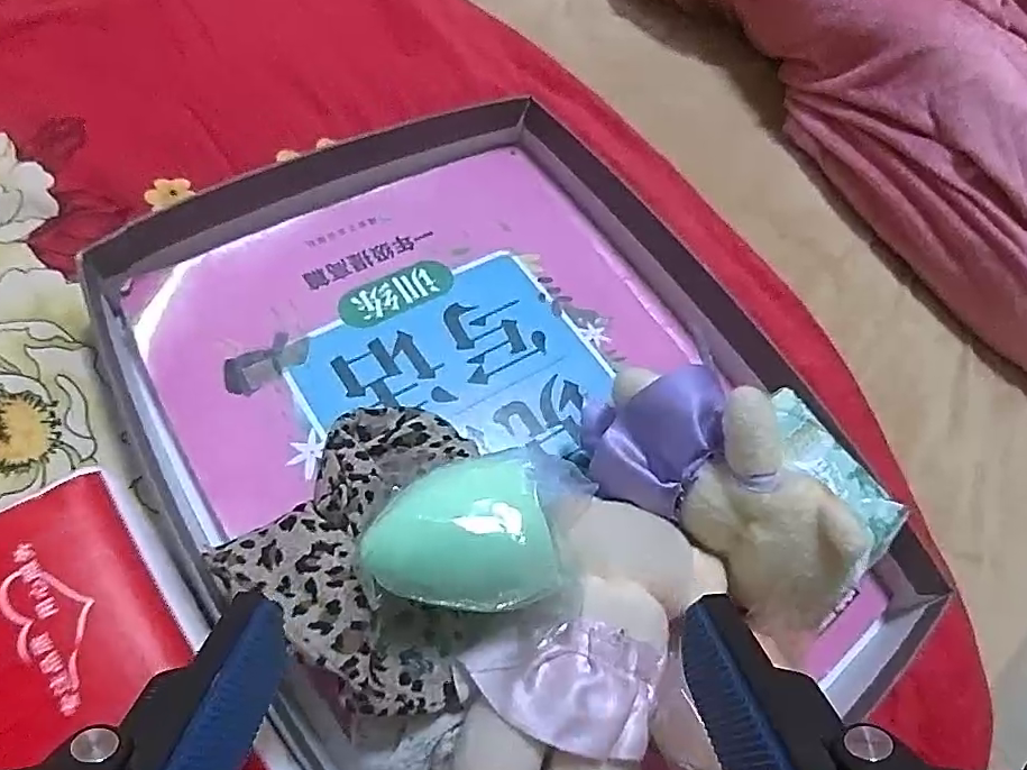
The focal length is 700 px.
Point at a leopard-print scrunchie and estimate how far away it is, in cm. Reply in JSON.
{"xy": [335, 552], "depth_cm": 18.7}
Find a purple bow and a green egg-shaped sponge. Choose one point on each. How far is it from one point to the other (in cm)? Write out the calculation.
Purple bow: at (660, 507), depth ~ 21.6 cm
Green egg-shaped sponge: at (458, 541), depth ~ 16.8 cm
Offset across the image ~ 6.2 cm
Depth offset = 21.6 - 16.8 = 4.8 cm
Distance = sqrt(offset across the image**2 + depth offset**2) = sqrt(6.2**2 + 4.8**2) = 7.8 cm
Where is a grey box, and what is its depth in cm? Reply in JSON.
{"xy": [323, 159], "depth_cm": 28.0}
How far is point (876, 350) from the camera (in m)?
0.332
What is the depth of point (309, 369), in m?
0.259
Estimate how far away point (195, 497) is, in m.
0.228
